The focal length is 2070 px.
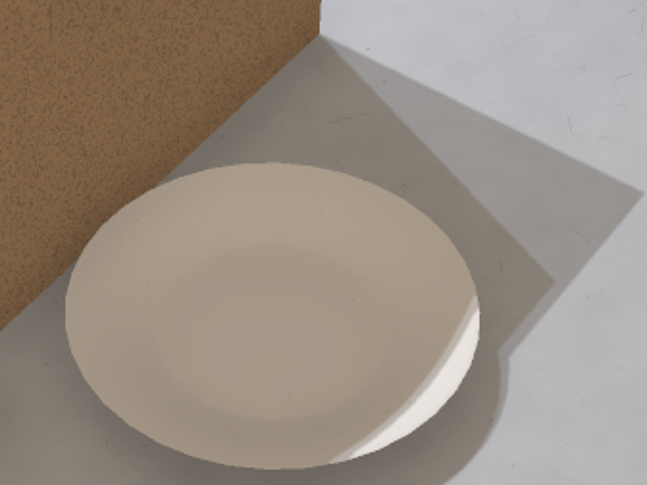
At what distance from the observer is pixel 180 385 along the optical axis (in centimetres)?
102.1

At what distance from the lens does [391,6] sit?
4.066ft

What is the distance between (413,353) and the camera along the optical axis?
103.5cm

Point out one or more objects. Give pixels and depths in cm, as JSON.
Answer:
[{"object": "plate", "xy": [272, 316], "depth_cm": 105.6}]

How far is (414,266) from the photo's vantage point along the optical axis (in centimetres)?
107.2

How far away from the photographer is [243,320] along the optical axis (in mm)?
1053

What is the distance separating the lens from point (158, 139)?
1.104 meters

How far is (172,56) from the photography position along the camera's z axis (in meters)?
1.077
